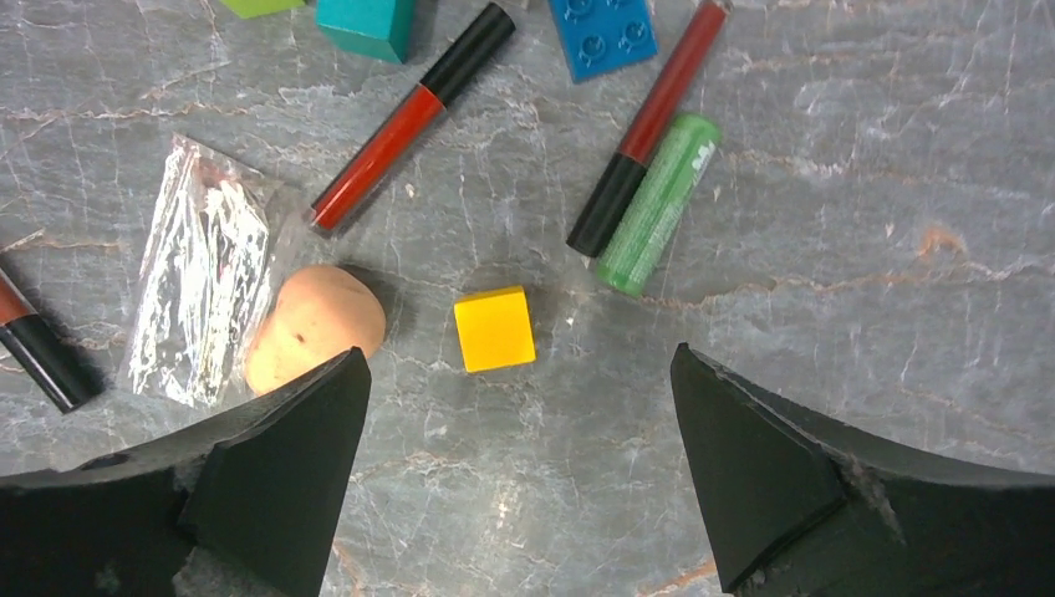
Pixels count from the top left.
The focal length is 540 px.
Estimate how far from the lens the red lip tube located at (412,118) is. 0.191 meters
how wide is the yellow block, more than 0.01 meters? yes
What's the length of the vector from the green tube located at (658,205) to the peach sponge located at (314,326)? 0.124 meters
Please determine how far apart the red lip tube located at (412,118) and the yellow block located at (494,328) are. 0.080 meters
